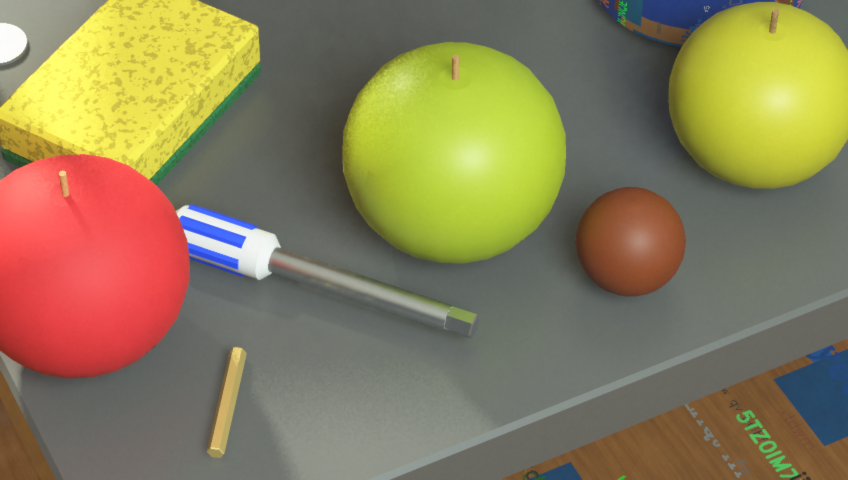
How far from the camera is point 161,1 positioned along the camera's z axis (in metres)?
0.996

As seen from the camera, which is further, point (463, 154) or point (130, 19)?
point (130, 19)

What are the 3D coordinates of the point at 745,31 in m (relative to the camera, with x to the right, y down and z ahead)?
(0.118, -0.076, 0.930)

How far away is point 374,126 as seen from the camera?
0.898 metres

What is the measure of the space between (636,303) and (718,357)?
36 millimetres

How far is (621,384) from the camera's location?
2.961 feet

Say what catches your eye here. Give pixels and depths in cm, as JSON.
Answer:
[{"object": "screwdriver", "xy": [267, 257], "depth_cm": 92.2}, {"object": "ball", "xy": [630, 241], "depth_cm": 90.0}]

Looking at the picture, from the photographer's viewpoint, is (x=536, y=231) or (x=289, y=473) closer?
(x=289, y=473)

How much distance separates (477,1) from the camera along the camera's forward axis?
103.6cm

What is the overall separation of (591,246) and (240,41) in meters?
0.170

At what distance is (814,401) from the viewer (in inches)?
70.41

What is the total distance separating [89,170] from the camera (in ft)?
2.860

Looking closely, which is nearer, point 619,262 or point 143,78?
point 619,262

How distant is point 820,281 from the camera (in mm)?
934

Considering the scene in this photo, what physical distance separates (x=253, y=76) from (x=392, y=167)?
12.9 centimetres

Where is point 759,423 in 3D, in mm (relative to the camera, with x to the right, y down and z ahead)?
(235, 129, 1775)

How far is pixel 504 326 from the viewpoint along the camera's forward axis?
91.9 centimetres

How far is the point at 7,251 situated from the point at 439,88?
0.162m
